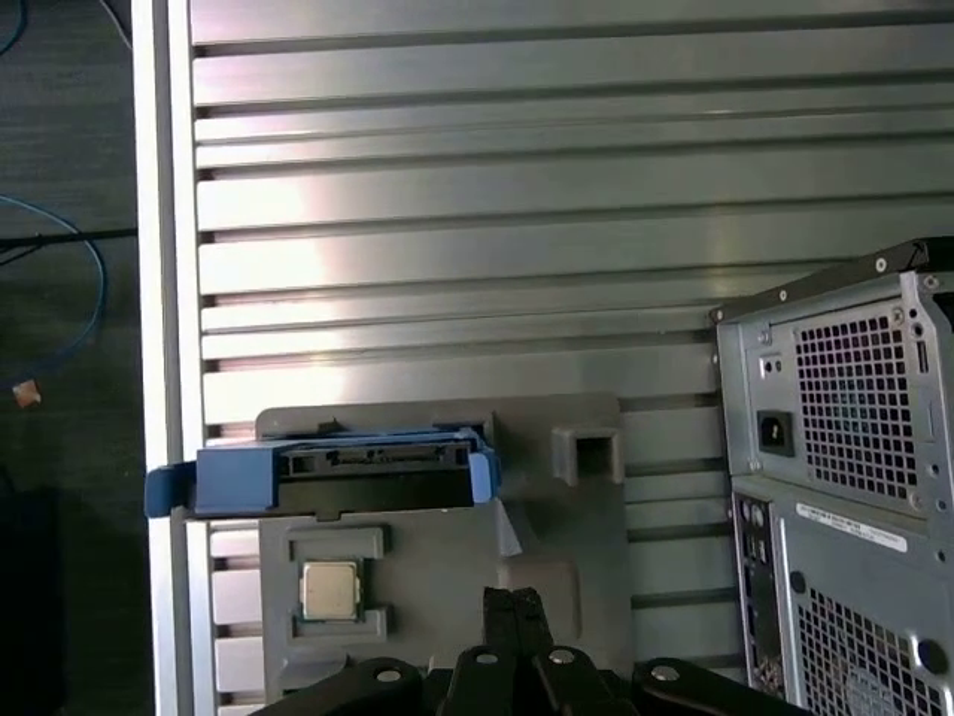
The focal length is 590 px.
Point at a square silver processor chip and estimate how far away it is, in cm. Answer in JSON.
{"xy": [330, 582], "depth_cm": 33.0}
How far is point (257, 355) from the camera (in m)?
0.357
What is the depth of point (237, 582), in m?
0.348
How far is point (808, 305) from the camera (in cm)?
27.5
